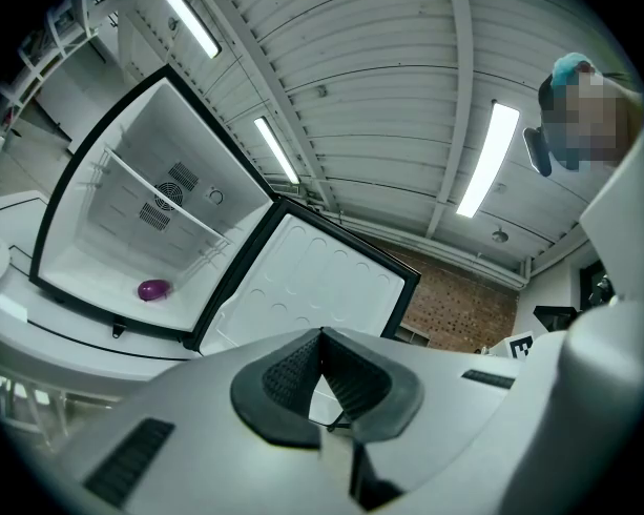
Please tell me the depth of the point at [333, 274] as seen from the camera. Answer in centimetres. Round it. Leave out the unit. 37
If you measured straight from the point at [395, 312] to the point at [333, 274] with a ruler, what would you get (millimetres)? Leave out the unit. 176
